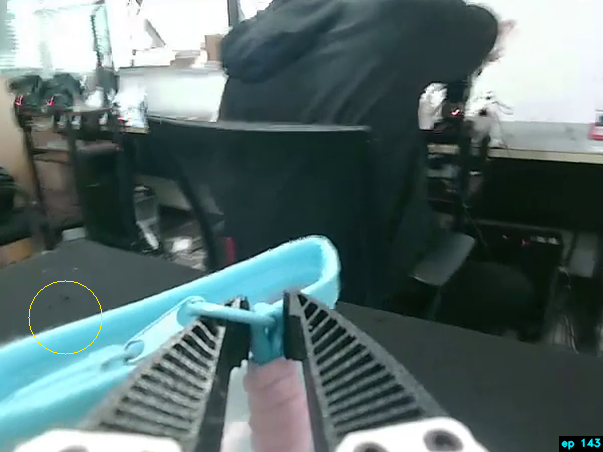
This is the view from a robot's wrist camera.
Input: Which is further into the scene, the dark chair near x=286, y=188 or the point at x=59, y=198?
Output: the point at x=59, y=198
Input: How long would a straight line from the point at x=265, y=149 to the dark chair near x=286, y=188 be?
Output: 7.1 cm
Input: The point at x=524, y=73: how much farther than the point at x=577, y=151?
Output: 34.7 cm
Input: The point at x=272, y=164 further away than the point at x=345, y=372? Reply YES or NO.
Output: YES
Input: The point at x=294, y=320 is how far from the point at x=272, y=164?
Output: 60.6 cm
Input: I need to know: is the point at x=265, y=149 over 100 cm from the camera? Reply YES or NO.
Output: NO
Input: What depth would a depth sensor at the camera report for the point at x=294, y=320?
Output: 12.2 cm
